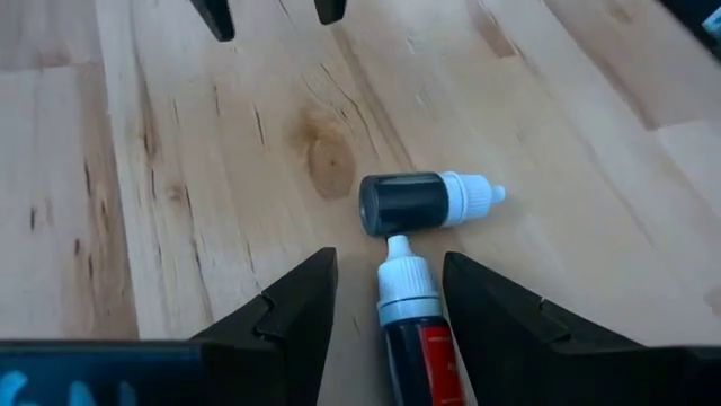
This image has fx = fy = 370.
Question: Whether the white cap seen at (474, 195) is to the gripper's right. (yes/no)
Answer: yes

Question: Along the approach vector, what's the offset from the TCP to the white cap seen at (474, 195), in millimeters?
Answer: 11 mm

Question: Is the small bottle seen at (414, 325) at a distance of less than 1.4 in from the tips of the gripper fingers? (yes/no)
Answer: yes

